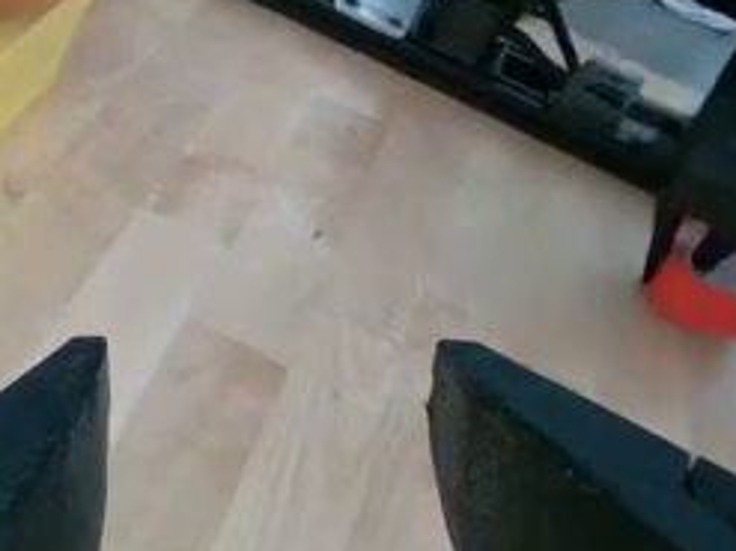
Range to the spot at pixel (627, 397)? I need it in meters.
0.503 m.
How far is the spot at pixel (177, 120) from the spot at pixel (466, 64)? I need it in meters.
0.217 m.
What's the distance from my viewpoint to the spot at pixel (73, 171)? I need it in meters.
0.445 m.
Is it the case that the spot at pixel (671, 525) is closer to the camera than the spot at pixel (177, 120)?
Yep.
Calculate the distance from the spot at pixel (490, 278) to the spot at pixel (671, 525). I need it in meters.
0.456 m.
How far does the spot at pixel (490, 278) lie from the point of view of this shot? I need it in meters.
0.524 m.
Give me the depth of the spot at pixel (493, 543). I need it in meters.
0.094 m.
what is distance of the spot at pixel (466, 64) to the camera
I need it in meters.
0.639 m.
